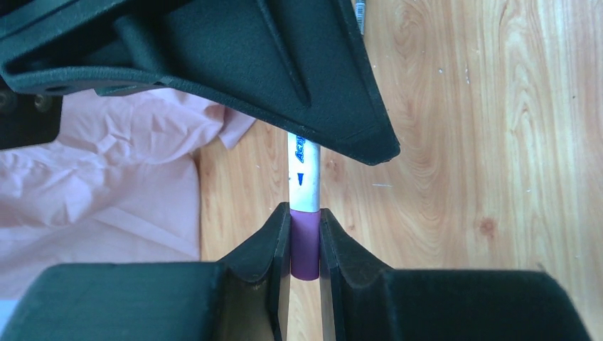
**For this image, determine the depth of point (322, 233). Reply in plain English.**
About 10.7 cm.

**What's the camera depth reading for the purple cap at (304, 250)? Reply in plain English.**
Somewhere near 12.2 cm.

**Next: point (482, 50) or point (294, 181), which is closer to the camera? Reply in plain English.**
Pretty sure it's point (294, 181).

